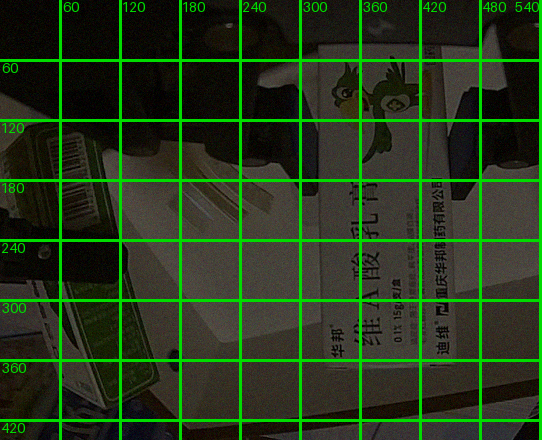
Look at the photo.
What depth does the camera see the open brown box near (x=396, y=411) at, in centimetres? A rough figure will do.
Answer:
approximately 33 cm
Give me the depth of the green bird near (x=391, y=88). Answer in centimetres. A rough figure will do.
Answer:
approximately 14 cm
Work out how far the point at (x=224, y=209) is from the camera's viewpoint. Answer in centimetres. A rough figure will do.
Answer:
approximately 38 cm
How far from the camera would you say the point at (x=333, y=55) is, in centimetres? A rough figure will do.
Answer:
approximately 14 cm
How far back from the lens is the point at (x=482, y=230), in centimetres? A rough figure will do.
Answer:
approximately 36 cm
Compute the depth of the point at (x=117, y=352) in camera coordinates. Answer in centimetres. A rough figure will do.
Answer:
approximately 20 cm
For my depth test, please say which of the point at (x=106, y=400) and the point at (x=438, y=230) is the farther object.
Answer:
the point at (x=106, y=400)
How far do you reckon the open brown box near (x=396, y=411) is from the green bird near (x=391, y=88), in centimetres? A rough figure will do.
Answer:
approximately 27 cm
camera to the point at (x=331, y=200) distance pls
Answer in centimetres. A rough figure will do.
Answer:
approximately 14 cm
